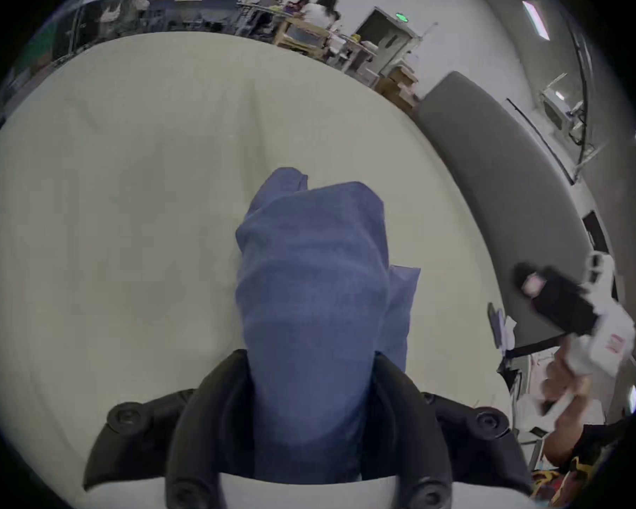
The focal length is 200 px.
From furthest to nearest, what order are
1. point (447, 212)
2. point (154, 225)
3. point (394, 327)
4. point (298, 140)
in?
point (447, 212) → point (298, 140) → point (394, 327) → point (154, 225)

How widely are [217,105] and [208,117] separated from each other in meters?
0.042

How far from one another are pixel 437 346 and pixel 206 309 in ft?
1.043

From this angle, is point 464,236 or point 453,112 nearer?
point 464,236

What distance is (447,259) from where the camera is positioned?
0.376 metres

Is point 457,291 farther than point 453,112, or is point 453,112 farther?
point 453,112

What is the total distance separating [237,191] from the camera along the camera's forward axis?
190 millimetres

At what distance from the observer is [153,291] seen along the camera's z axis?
118mm

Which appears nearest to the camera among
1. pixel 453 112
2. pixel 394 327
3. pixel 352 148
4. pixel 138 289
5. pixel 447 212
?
pixel 138 289

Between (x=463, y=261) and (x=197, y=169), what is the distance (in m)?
0.583

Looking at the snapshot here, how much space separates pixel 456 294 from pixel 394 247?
0.204 metres

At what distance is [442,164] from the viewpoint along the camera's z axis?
31.46 inches

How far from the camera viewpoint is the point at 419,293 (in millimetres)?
273

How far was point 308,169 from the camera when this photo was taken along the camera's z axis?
258mm

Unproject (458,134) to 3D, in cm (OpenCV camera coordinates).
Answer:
(74.8, -63.8, 76.5)

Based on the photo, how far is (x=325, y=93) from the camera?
44.3 centimetres

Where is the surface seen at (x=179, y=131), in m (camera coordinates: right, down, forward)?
(-0.172, -0.157, 0.179)

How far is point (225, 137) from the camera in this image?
210 mm

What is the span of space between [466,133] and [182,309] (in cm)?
125.4

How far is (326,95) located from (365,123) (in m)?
0.134

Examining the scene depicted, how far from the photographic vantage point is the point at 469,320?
1.140ft

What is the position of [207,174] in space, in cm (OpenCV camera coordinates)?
(-11.6, -8.5, 17.9)
